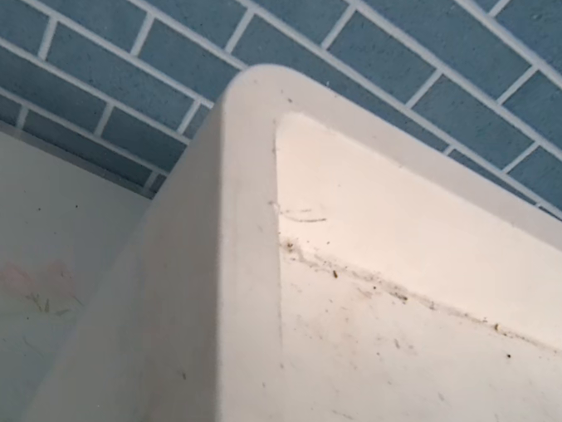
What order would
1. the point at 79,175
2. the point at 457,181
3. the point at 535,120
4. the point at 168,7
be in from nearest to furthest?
the point at 457,181, the point at 168,7, the point at 79,175, the point at 535,120

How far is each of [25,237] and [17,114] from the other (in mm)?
128

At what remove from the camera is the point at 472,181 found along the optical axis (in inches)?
7.12

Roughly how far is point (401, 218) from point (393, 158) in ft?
0.069

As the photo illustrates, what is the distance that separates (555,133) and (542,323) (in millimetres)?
350

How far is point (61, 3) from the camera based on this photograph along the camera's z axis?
42.7cm

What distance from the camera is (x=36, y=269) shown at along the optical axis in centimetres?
39.1

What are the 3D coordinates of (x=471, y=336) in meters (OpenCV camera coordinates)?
(0.068, 0.044, 0.206)

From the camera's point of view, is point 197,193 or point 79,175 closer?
point 197,193

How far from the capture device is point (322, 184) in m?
0.161

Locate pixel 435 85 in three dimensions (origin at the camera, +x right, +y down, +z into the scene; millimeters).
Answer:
(120, -87, 490)

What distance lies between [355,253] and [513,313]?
0.242 feet

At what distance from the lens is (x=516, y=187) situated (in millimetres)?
568

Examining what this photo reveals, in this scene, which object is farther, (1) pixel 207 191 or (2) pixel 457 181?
(2) pixel 457 181

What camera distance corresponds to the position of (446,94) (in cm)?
49.7

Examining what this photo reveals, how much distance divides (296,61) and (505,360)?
0.311 metres

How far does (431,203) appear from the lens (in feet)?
0.561

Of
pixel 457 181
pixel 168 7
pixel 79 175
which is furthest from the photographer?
pixel 79 175

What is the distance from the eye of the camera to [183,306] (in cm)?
11.5

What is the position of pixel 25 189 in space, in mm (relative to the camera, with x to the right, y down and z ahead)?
(-201, -14, 428)

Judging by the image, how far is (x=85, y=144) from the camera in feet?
1.656

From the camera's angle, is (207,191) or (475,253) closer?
(207,191)

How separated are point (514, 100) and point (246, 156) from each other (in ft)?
1.408
